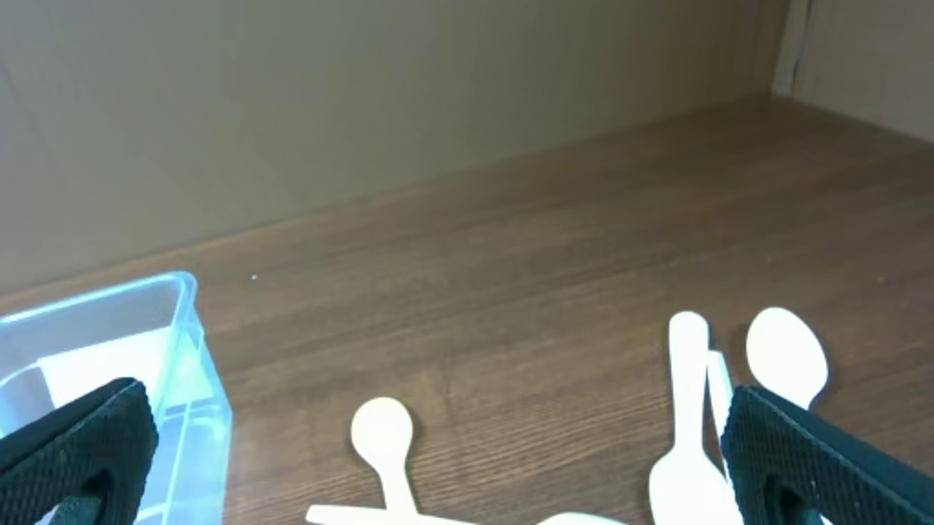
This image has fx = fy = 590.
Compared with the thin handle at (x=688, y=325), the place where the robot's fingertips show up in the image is lower.
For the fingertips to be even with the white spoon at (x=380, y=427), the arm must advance 18.0 centimeters.
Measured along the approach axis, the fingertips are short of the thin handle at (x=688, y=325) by 22.9 centimeters.
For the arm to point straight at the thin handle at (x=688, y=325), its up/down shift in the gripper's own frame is 15.5 centimeters down.
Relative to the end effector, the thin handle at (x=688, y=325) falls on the right.
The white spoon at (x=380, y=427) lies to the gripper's left.
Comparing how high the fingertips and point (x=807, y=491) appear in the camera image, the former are higher.
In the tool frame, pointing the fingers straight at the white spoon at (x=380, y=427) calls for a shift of 3.4 centimeters to the left and 19.0 centimeters down.
